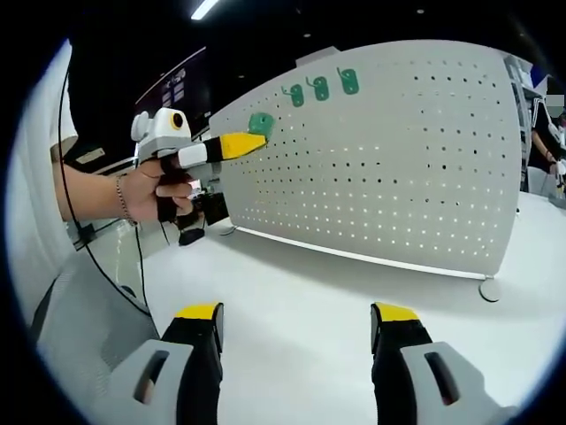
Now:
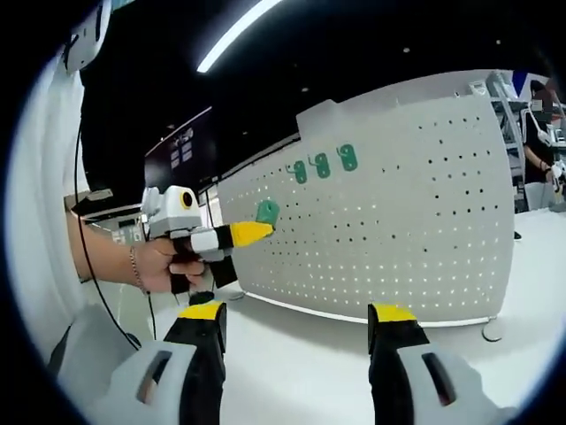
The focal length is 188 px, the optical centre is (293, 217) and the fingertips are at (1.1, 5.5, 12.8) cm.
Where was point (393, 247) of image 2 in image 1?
[393, 176]
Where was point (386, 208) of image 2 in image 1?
[388, 135]
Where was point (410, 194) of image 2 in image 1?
[413, 123]
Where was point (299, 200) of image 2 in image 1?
[294, 124]
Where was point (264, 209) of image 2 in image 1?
[257, 121]
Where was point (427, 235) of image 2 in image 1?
[429, 168]
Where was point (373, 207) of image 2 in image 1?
[373, 133]
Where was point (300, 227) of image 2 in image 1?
[294, 151]
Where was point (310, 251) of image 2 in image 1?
[304, 178]
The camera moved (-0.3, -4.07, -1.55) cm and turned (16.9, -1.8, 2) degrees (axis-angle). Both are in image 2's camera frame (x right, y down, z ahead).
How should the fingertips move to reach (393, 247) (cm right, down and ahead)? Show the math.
In image 1: (393, 176)
Lens distortion: too large to triangulate
Estimated depth ≈ 26.8 cm
Right of the camera ≈ 16.1 cm
Down from the camera ≈ 4.8 cm
From the fingertips = (right, down, depth) − fingertips = (16.1, 4.8, 26.8) − (1.1, 5.5, 12.8) = (15.0, -0.7, 14.0) cm
Between the fingers? no
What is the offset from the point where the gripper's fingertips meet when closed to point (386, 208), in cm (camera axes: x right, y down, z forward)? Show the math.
In image 1: (388, 135)
Lens distortion: too large to triangulate
Estimated depth ≈ 26.7 cm
Right of the camera ≈ 14.6 cm
Down from the camera ≈ -1.4 cm
From the fingertips = (right, down, depth) − fingertips = (14.6, -1.4, 26.7) − (1.1, 5.5, 12.8) = (13.5, -6.9, 13.9) cm
Between the fingers? no
